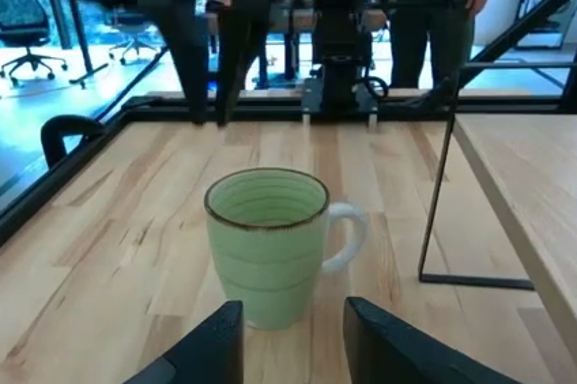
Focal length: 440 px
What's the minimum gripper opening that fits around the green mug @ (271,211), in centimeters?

about 10.1cm

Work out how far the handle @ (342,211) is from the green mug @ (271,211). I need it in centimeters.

about 5.6cm

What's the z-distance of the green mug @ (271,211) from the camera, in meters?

about 0.356m

